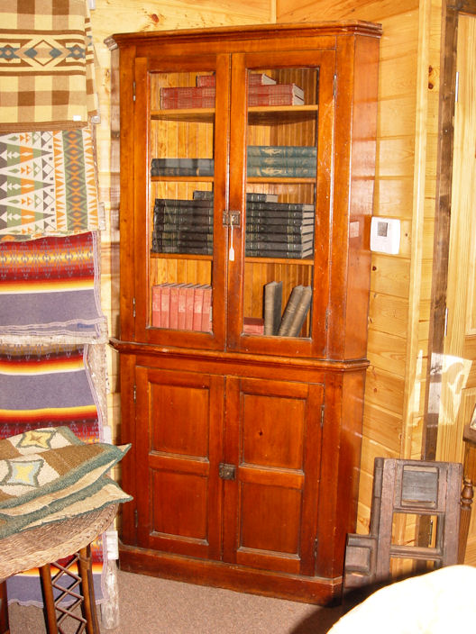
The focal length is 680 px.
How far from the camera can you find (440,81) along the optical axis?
6.76 feet

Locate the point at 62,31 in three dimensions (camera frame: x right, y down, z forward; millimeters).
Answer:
(-575, -939, 2227)

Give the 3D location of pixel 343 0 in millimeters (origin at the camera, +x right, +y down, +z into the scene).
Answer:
(366, -1094, 2344)

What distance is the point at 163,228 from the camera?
2.39m

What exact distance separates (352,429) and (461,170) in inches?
36.3

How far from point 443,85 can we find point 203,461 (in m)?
1.49

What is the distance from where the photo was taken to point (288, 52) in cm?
216

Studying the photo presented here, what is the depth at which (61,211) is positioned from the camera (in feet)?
7.45

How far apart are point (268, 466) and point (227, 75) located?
134cm

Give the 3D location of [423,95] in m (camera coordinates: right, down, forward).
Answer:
(0.56, -0.67, 2.04)

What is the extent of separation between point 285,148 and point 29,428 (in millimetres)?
1255

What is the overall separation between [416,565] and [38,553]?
51.0 inches

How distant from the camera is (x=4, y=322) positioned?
226cm

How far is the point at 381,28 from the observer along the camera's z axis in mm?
2160

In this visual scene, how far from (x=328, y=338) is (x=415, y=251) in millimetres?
394

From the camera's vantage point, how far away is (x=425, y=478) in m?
1.50

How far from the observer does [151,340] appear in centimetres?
243

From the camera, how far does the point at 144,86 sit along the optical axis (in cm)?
231
